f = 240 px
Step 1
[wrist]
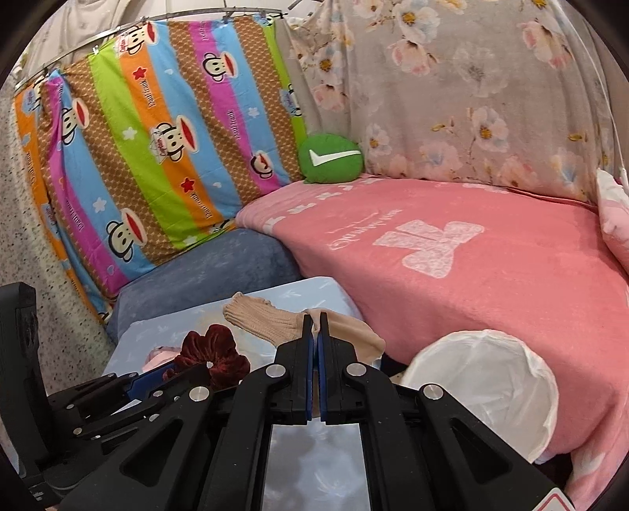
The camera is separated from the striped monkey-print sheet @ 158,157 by 0.79 m.
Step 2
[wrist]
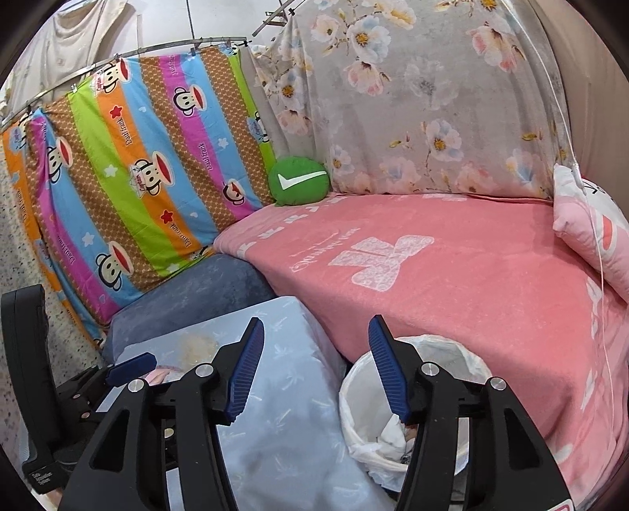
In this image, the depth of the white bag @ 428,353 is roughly 0.40 m.
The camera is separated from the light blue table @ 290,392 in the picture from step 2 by 0.39 m.
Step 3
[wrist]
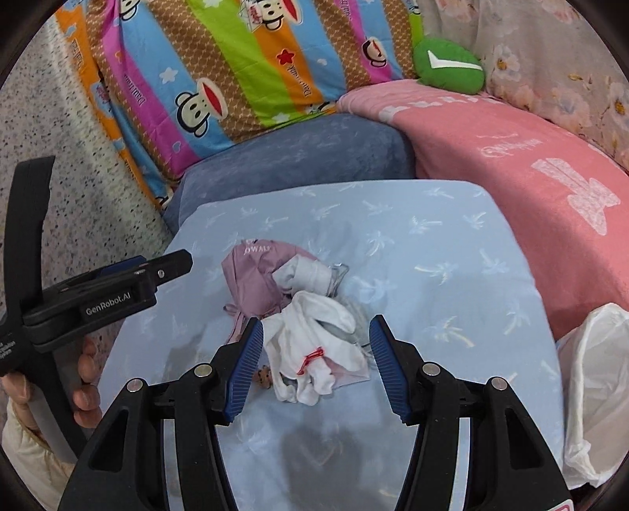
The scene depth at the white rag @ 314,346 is 0.21 m.
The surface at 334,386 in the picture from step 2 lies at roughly 0.41 m from the camera.
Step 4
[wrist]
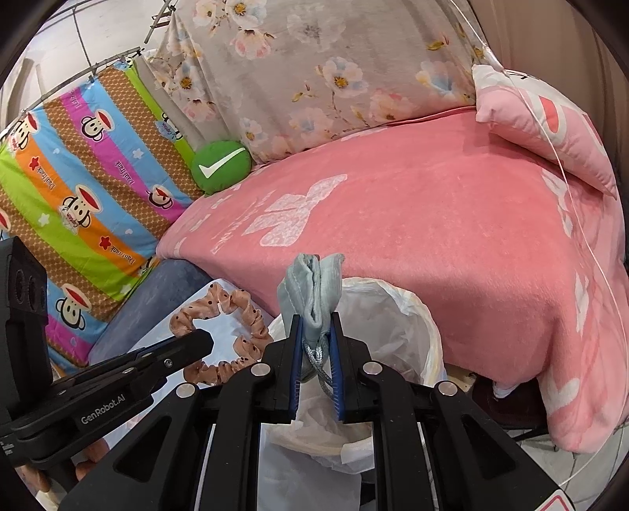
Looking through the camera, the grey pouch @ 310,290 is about 0.13 m away.
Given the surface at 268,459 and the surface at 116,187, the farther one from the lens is the surface at 116,187.
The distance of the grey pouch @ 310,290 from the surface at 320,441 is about 0.20 m.
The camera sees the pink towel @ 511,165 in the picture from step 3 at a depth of 0.33 m.
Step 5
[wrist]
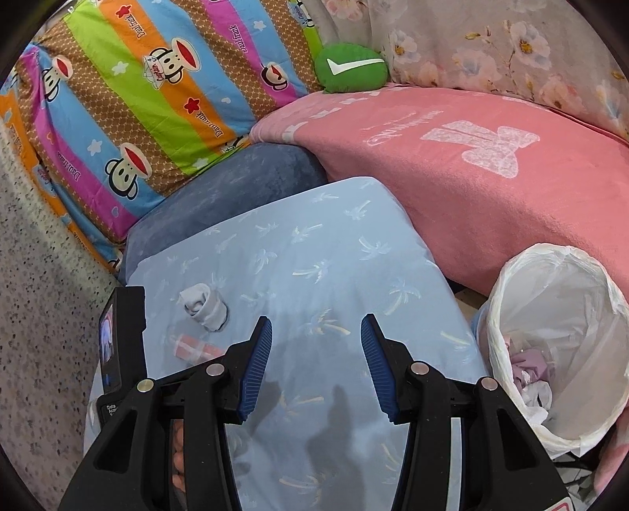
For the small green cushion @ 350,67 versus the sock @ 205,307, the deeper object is the small green cushion.
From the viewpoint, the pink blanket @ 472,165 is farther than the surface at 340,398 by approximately 0.10 m.
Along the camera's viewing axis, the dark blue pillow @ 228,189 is 0.68 m out.
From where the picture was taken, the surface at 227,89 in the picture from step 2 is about 1.02 m away.
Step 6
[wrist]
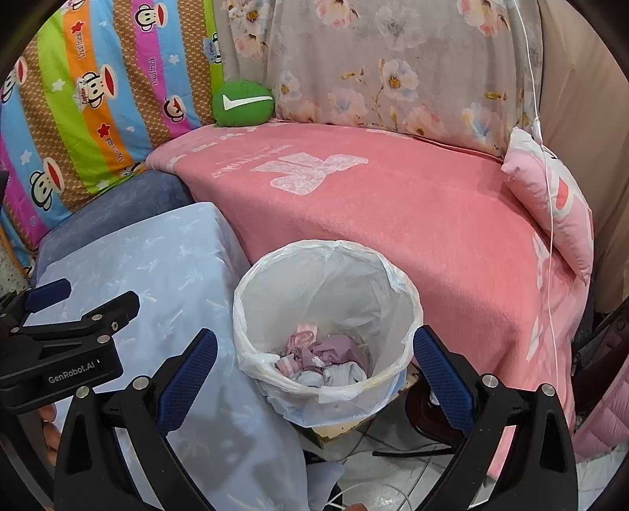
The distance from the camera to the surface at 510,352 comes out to 0.26 m.
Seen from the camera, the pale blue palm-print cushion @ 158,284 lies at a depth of 0.36 m.
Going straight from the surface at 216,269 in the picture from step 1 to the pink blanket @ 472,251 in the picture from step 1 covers 0.79 m.
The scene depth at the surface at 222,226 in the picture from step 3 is 0.46 m.
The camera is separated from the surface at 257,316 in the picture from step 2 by 0.63 m.
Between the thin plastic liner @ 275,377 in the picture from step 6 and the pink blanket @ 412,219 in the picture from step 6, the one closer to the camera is the thin plastic liner.
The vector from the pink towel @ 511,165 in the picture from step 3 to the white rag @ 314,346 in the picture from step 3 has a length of 0.48 m.
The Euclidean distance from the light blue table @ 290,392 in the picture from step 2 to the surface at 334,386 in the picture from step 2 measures 0.08 m.
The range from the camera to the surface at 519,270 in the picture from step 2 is 0.40 m.
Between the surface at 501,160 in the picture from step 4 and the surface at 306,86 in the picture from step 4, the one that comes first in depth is the surface at 501,160 in the picture from step 4.
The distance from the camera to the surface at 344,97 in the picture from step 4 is 0.75 m.
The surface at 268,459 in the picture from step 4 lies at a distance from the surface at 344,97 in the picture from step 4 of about 1.02 m.
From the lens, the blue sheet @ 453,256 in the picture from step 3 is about 0.29 m away.
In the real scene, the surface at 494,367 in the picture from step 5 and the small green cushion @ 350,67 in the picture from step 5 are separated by 1.23 m, point to point.
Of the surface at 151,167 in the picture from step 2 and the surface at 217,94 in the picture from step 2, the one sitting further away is the surface at 217,94 in the picture from step 2.
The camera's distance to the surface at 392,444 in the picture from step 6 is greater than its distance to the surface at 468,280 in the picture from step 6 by 0.42 m.
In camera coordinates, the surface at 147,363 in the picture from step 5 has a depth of 0.30 m.
